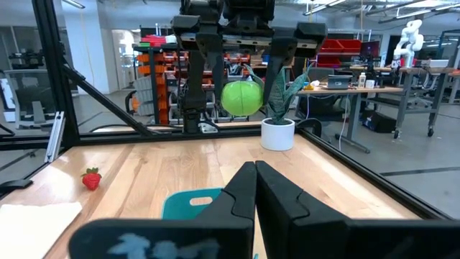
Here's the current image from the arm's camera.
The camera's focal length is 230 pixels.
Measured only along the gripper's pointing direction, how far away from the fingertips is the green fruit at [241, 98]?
The green fruit at [241, 98] is 6.9 inches ahead.
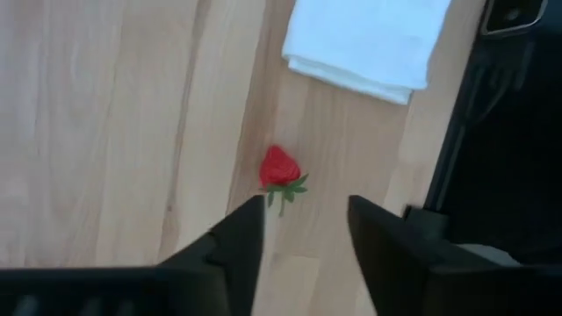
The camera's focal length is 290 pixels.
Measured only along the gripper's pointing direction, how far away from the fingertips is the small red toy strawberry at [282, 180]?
The small red toy strawberry at [282, 180] is 3.8 inches ahead.
